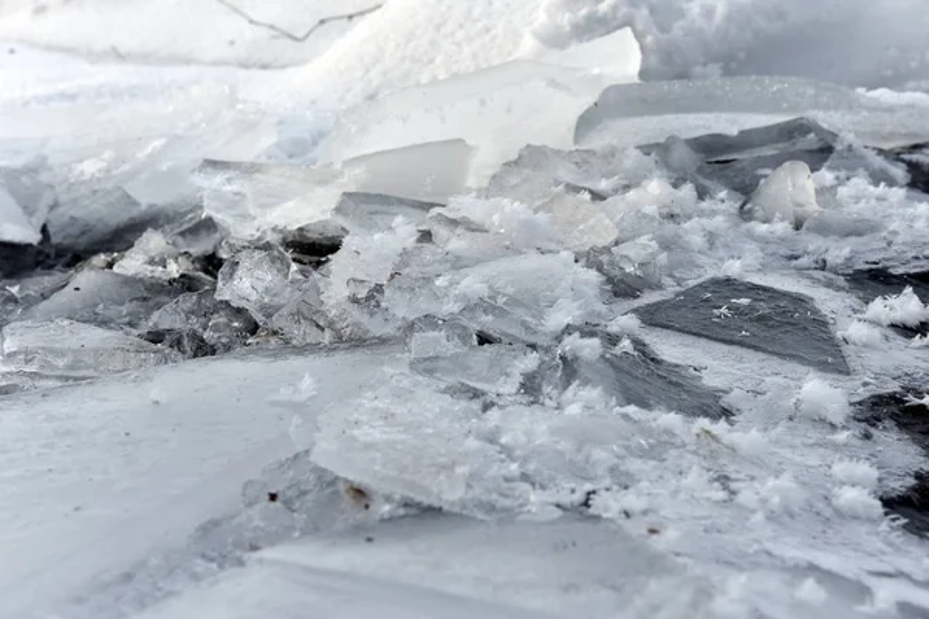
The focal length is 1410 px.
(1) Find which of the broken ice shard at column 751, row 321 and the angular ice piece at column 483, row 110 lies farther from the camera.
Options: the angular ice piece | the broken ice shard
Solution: the angular ice piece
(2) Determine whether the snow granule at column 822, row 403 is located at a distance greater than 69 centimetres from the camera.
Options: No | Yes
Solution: Yes
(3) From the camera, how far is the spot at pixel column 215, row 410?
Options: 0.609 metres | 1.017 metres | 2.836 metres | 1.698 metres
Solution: 1.017 metres
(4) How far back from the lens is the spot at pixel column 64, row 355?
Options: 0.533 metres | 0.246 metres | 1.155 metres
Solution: 1.155 metres
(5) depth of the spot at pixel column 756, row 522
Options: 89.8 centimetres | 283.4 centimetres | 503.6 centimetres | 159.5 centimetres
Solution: 89.8 centimetres
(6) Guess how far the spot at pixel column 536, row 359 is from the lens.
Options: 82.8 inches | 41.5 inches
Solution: 41.5 inches
